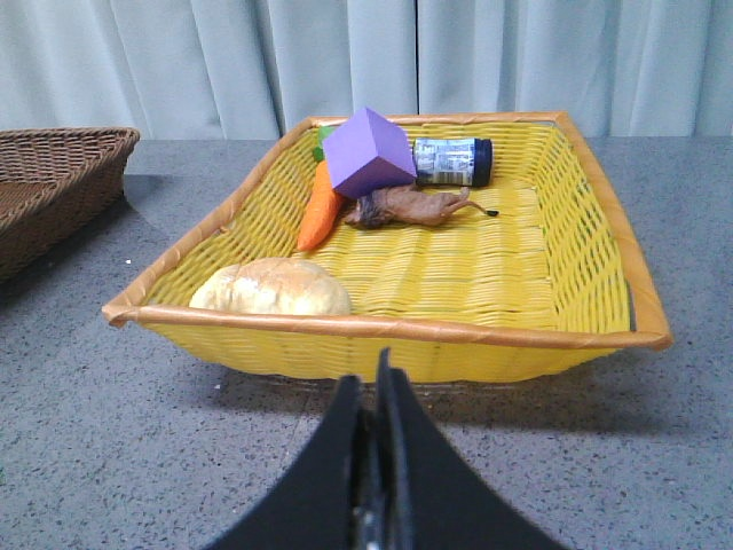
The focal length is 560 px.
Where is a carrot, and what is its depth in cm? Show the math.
Location: (324, 205)
Endpoints: (307, 204), (338, 212)
Size in pixels = √((338 - 307)² + (212 - 204)²) = 32 px
True size ≈ 2.9 cm
Distance from the camera = focal length · true size / size in pixels = 560 · 2.9 / 32 = 50.8 cm
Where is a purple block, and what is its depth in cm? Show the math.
Location: (368, 151)
Endpoints: (327, 162), (407, 140)
Size in pixels = √((407 - 327)² + (162 - 140)²) = 83 px
True size ≈ 7.9 cm
Distance from the camera = focal length · true size / size in pixels = 560 · 7.9 / 83 = 53.3 cm
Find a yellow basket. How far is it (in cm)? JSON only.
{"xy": [520, 295], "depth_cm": 40.8}
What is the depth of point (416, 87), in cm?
72.5
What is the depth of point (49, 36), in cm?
79.3
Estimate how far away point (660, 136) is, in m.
0.691
